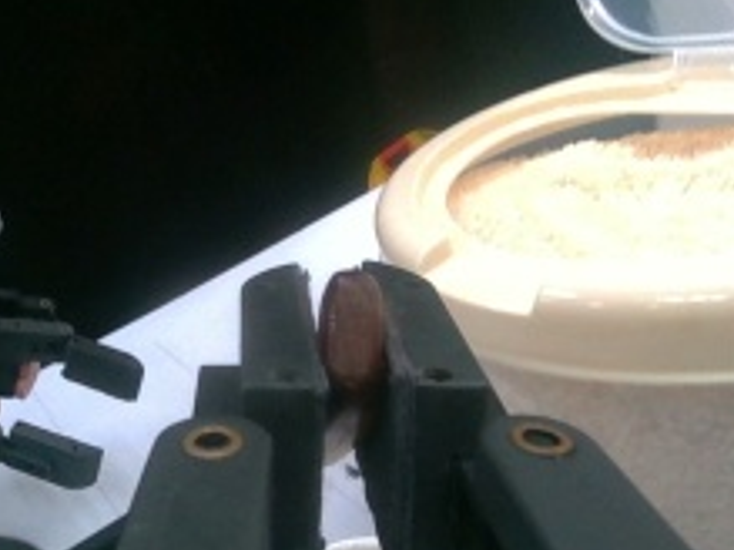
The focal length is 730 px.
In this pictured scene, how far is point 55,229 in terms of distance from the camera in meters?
1.210

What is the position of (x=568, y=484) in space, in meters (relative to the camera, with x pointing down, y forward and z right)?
(0.018, 0.067, 0.017)

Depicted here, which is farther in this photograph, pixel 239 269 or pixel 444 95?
pixel 444 95

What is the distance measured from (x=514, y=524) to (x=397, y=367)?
0.072ft

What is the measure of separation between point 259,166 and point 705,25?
1196 millimetres

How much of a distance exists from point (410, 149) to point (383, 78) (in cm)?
16.2

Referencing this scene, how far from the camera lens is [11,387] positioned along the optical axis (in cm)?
35.4

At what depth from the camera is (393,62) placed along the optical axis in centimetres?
159.6

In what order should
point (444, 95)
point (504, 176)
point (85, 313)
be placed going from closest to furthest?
point (504, 176) < point (85, 313) < point (444, 95)

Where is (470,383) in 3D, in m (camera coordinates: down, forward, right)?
(0.011, 0.078, 0.010)

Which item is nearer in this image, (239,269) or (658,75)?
(658,75)

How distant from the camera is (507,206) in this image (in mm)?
266

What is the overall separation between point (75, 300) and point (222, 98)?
0.464 m

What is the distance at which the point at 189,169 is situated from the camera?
1346 mm

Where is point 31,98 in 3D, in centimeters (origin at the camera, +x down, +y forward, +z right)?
(-28.8, 112.8, -54.6)

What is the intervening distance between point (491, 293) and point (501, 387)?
0.039 meters

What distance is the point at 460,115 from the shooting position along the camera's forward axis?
5.742ft

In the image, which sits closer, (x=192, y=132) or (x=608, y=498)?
(x=608, y=498)

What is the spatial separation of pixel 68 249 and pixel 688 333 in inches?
47.86

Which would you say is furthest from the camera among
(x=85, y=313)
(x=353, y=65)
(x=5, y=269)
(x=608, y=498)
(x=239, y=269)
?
(x=353, y=65)

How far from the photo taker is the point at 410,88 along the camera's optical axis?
5.415 feet

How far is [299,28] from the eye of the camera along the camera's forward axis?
1.424m

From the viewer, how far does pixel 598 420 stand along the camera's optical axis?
8.34 inches
